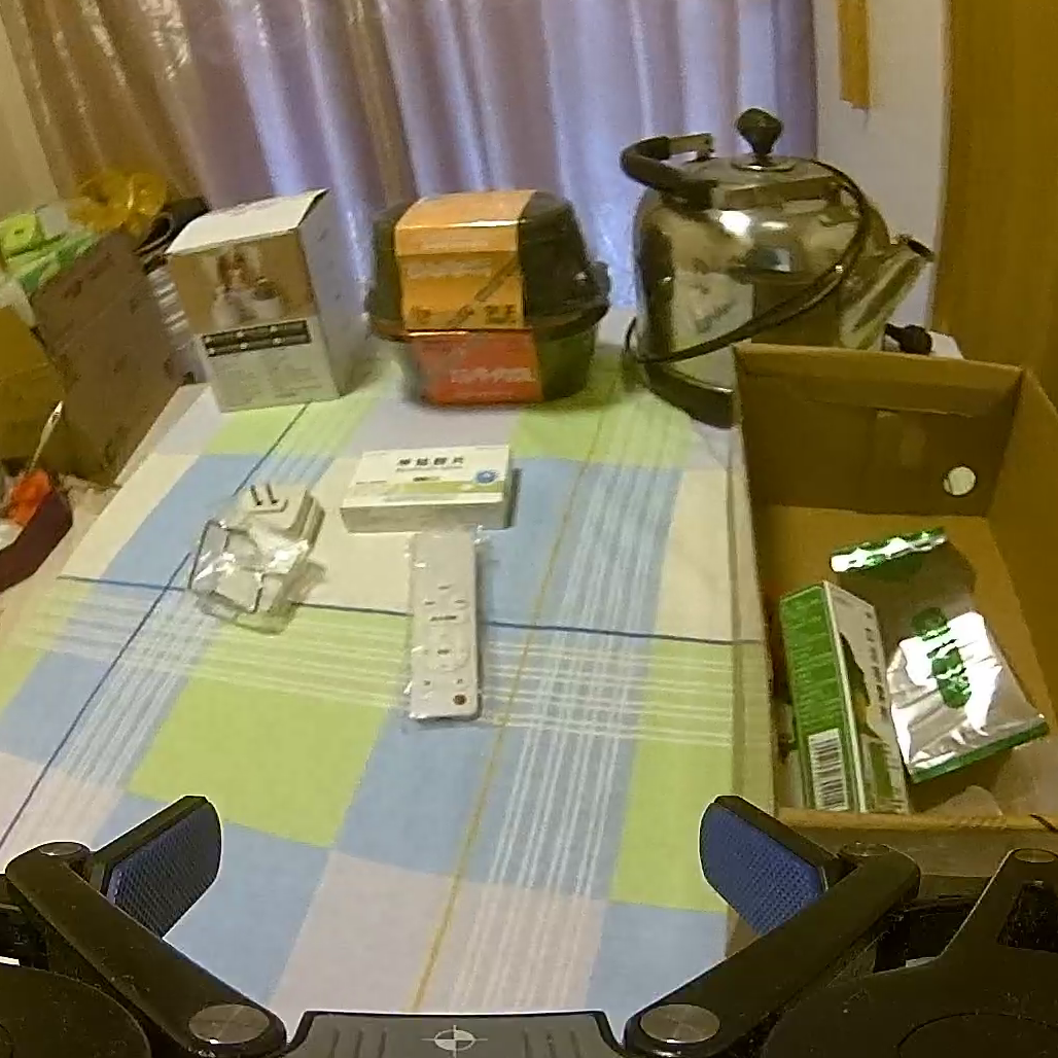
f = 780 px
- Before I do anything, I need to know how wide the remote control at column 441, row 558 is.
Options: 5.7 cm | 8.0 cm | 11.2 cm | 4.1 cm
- 4.1 cm
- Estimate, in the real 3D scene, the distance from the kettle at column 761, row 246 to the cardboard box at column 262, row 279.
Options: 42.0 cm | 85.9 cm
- 42.0 cm
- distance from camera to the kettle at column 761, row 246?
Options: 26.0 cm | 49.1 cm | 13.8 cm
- 49.1 cm
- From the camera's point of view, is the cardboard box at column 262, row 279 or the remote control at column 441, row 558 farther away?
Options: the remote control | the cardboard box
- the cardboard box
